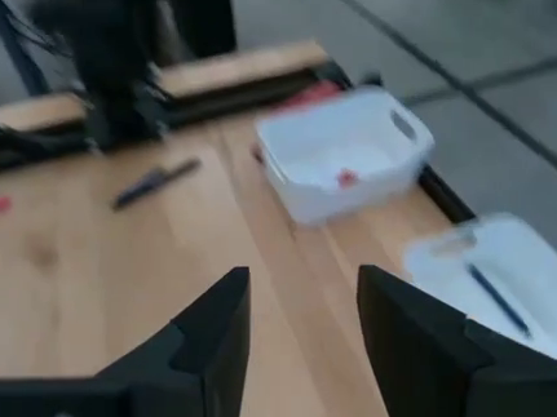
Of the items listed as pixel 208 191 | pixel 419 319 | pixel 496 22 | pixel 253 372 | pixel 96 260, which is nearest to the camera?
pixel 419 319

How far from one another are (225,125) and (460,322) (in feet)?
2.12

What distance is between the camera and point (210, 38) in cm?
235.9

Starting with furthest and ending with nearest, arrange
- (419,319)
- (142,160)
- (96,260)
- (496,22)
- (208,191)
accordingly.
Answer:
(496,22) → (142,160) → (208,191) → (96,260) → (419,319)

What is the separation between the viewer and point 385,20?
2.88m

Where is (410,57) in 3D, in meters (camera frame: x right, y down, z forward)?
(0.788, -0.906, 2.529)

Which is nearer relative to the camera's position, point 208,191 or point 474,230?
point 474,230

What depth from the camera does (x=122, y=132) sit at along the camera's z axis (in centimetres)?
64.8

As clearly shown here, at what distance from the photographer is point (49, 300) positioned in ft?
1.55

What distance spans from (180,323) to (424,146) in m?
0.51

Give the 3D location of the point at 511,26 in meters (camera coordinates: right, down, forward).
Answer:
(1.503, -1.178, 2.731)

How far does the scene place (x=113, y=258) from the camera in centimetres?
51.2

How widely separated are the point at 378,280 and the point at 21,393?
79mm

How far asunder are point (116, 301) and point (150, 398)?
474 mm

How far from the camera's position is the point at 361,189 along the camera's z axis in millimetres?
525

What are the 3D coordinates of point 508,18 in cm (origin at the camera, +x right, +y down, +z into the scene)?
(152.6, -126.1, 280.3)

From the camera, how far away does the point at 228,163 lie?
0.63 metres

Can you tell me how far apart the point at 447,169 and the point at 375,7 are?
5.797 ft

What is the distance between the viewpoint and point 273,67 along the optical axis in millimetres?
809

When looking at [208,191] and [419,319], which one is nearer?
[419,319]

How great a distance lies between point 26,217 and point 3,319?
0.519 ft

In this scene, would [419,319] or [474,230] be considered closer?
[419,319]

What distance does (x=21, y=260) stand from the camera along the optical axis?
1.688ft
